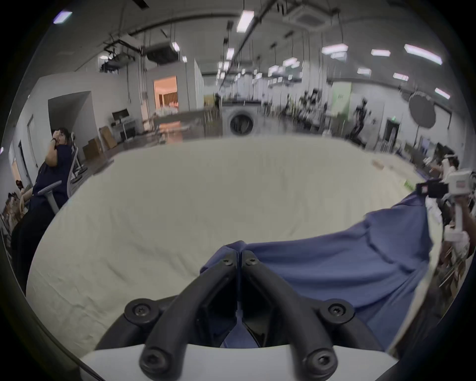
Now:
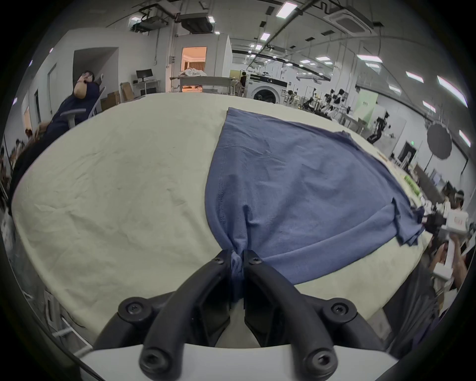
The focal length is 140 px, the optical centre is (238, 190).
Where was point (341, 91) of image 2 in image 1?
[315, 90]
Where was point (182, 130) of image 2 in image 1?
[147, 269]
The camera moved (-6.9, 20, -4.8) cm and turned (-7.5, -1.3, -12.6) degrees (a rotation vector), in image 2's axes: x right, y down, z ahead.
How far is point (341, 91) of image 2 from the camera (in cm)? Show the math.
Match in image 1: (315, 90)
Lens distortion: too large to triangulate
Depth by eye ≈ 313.9 cm
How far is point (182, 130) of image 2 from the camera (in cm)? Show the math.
Match in image 1: (147, 269)
Lens distortion: too large to triangulate
Depth by eye ≈ 25.8 cm
